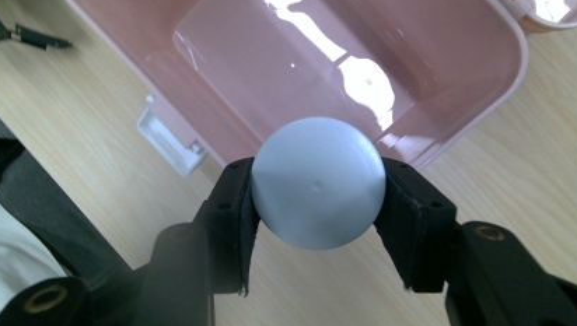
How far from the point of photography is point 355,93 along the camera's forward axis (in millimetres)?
277

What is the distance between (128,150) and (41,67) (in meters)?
0.118

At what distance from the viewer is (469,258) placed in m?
0.063

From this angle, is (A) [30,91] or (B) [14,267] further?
(B) [14,267]

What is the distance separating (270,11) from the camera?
27.4 centimetres

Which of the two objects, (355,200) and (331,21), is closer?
(355,200)

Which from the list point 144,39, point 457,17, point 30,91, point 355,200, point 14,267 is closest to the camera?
point 355,200

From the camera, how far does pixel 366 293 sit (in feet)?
0.997

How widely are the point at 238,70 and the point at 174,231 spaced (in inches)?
9.32

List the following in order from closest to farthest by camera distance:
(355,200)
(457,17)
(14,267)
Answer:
(355,200) < (457,17) < (14,267)

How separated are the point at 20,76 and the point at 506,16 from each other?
40.4 centimetres

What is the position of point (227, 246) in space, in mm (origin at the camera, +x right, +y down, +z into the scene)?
(-15, 21, 75)

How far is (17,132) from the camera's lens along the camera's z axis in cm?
30.7

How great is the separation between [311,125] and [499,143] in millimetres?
262

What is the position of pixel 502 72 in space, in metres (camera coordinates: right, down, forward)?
(0.115, -0.049, 0.163)

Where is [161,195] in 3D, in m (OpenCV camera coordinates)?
(-0.128, 0.032, 0.305)

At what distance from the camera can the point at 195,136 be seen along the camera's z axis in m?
0.162

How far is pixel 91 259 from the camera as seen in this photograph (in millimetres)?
384

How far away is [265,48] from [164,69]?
3.98 inches

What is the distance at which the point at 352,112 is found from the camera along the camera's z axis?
279mm

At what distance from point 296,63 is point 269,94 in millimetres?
37

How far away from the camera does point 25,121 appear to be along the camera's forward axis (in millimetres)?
306
